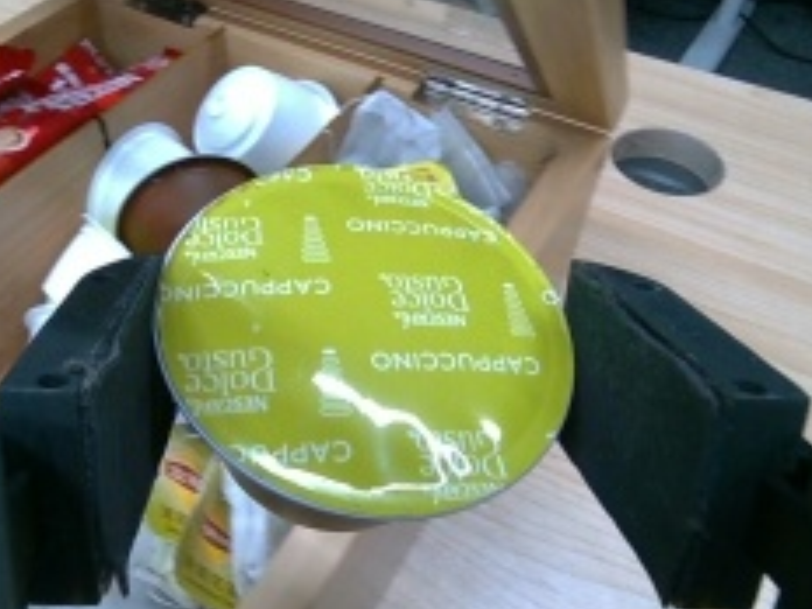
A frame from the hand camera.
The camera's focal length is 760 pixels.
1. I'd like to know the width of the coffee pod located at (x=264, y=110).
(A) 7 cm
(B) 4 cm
B
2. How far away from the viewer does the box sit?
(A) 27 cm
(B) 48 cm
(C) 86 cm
A
